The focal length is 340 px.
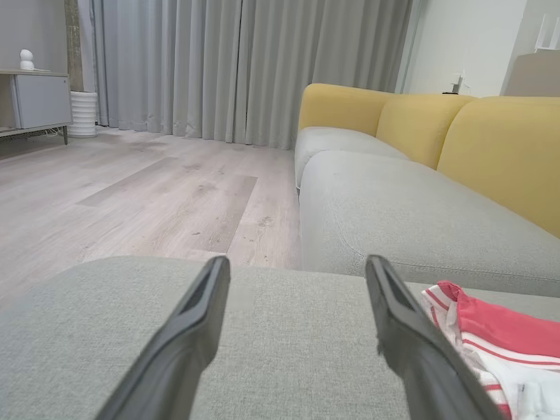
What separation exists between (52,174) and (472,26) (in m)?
2.526

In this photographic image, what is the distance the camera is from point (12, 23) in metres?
2.371

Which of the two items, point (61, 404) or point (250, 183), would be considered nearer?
point (61, 404)

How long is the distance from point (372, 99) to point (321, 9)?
1233mm

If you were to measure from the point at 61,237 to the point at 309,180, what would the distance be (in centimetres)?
89.4

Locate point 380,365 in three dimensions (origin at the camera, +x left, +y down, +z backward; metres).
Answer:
(-0.078, 0.121, -0.253)

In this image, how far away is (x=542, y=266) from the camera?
580 millimetres

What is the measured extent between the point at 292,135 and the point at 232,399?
3505 millimetres

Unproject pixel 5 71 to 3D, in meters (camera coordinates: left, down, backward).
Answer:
(1.496, -0.759, -1.949)

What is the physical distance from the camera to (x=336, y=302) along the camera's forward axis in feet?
1.127

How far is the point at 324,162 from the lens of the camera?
1.305m

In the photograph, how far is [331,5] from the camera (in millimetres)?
3267

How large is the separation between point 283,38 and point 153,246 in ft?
9.117

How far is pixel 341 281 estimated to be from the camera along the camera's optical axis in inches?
15.52

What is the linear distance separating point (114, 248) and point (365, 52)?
307.3 centimetres

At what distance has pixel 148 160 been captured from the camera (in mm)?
2427

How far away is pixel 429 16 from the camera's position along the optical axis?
9.068ft

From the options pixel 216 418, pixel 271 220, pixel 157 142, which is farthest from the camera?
pixel 157 142

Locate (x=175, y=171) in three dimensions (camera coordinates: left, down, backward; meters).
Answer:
(0.669, -0.245, -2.259)

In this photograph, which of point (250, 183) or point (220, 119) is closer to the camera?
point (250, 183)

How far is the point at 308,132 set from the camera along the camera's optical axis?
236.3cm

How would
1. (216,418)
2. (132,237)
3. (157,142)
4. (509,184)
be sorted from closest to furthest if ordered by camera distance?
(216,418)
(509,184)
(132,237)
(157,142)
